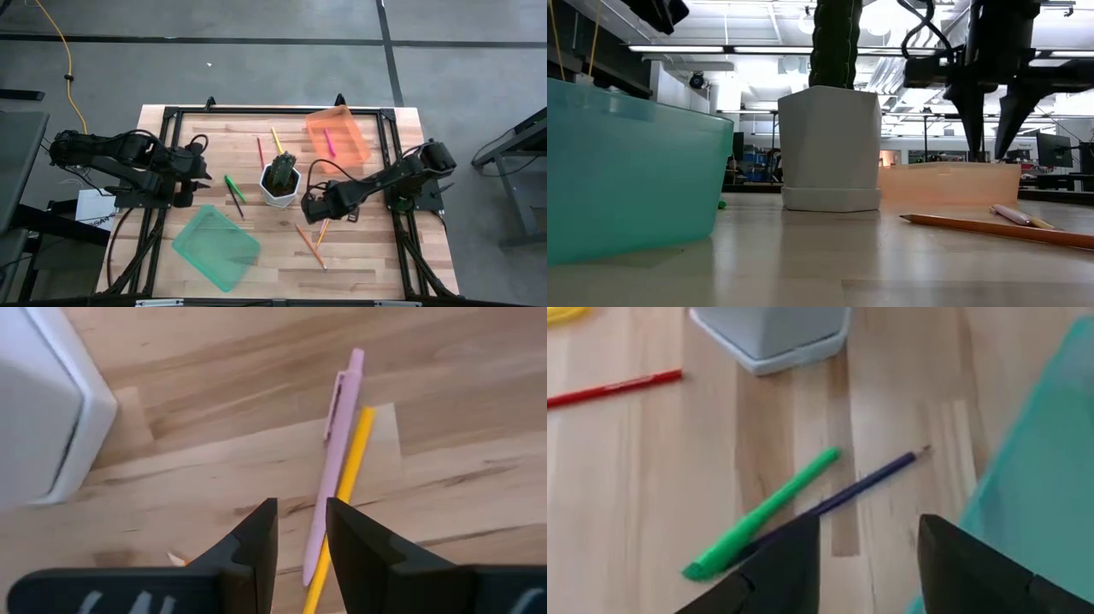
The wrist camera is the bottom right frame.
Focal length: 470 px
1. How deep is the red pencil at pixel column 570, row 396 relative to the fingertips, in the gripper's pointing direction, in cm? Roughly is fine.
25 centimetres
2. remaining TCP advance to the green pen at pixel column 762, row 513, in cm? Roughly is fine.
20 centimetres
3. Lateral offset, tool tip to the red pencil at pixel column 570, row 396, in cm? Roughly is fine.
21 centimetres to the left
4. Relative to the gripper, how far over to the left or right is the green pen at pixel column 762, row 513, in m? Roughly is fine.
0.06 metres to the left
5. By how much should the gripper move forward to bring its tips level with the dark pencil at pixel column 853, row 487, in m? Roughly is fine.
0.21 metres
